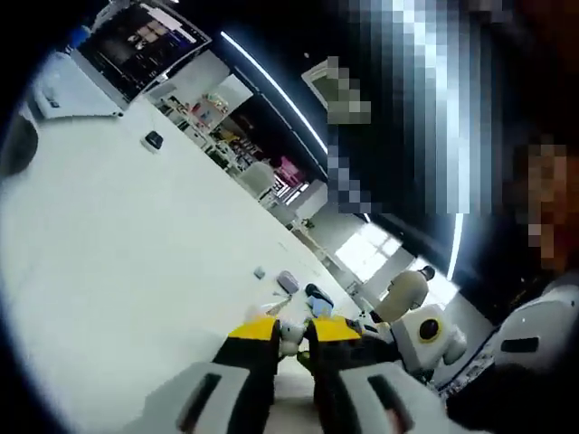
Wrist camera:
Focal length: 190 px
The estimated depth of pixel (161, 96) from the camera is 139 cm.
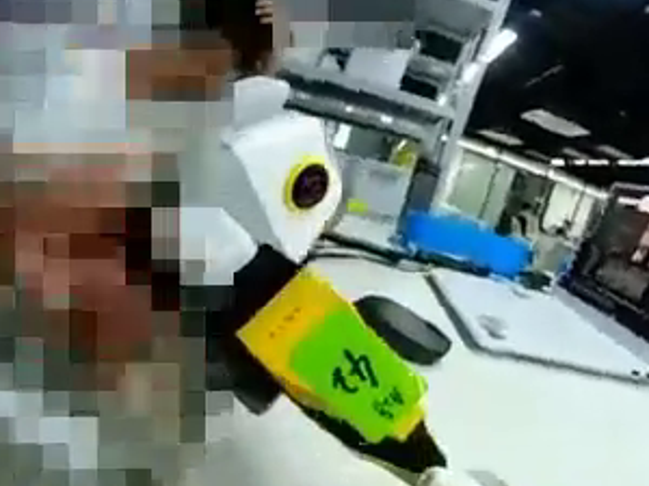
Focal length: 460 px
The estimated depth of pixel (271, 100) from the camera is 21 cm.
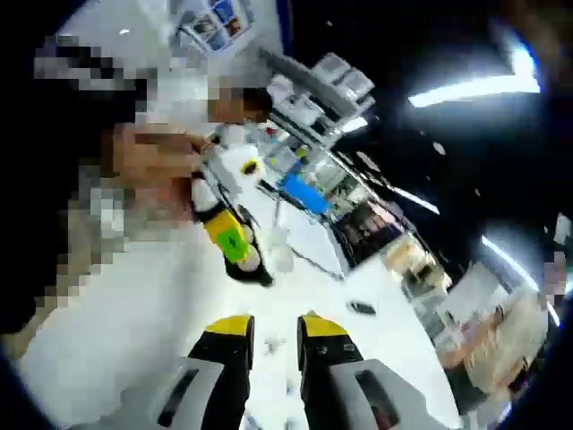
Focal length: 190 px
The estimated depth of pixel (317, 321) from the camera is 10 cm.
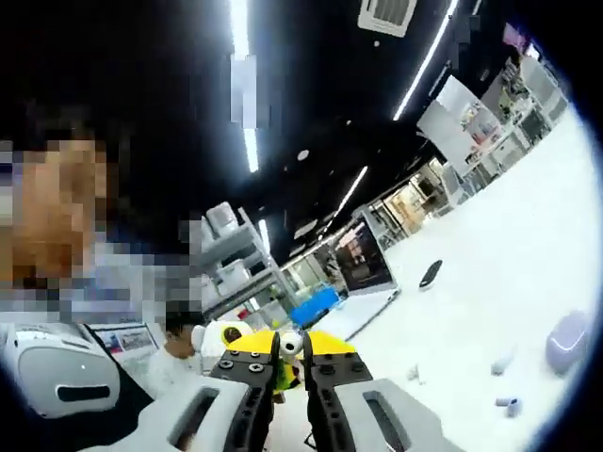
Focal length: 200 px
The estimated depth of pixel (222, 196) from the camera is 301 cm.
